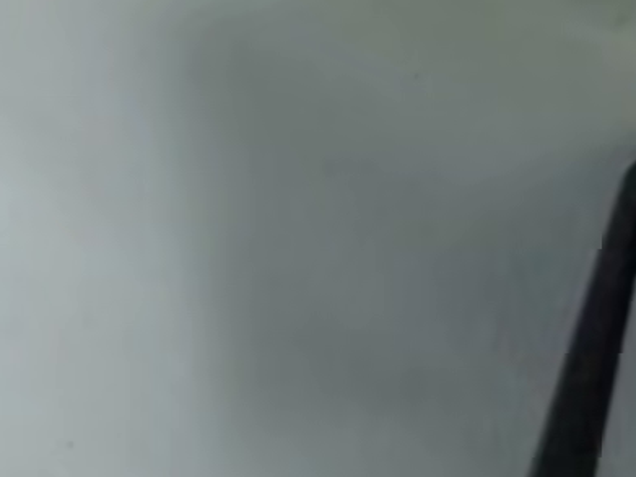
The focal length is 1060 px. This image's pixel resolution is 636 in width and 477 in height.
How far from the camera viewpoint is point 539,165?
0.413ft

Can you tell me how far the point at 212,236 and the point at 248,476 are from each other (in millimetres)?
31

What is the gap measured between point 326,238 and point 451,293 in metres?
0.017

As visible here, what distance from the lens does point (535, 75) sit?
0.406 ft

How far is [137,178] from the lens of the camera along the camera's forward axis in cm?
13.7

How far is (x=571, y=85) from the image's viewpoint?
123 millimetres

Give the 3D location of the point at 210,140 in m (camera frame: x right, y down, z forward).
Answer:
(-0.012, -0.012, 0.134)

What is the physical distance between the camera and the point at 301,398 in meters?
0.139

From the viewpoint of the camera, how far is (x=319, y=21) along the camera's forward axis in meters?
0.128

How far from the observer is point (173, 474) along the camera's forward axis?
14.5 centimetres

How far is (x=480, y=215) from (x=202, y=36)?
0.039 metres

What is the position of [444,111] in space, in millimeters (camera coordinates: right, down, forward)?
(15, -15, 127)

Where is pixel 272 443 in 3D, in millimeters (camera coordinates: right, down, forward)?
(-5, 26, 141)

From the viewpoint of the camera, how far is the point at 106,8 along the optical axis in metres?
0.134

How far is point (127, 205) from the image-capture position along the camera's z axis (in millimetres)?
138

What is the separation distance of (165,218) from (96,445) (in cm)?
3.1

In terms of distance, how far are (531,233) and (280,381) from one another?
3.7 cm
